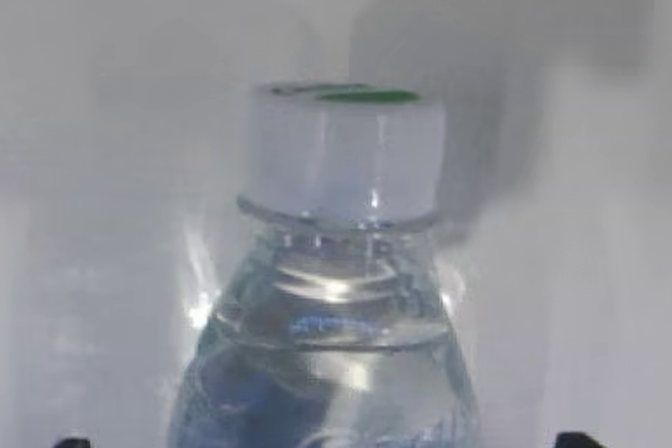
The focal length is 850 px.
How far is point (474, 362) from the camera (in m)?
0.18
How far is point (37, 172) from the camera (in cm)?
17.0
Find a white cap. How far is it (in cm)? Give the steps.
Location: (342, 151)
Edge pixels: (252, 141), (440, 165)
Apparent span = √((440 - 252)² + (165 - 141)²) = 190 px
Actual span ≈ 3.7 cm
Depth = focal length × actual span / apparent span = 850 × 3.7 / 190 = 16.6 cm
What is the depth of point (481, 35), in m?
0.16
